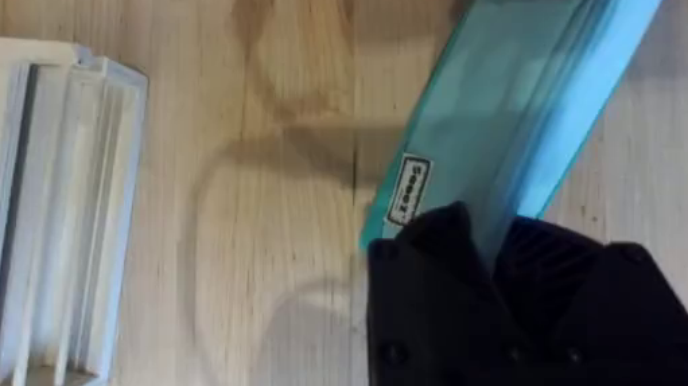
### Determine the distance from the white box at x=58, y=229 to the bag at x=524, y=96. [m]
0.243

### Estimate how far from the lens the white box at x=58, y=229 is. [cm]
26.7

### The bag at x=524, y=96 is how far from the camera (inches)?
7.5

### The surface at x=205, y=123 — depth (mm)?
290

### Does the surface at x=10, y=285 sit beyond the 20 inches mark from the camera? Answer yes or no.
No

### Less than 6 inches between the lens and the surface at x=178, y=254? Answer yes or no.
No

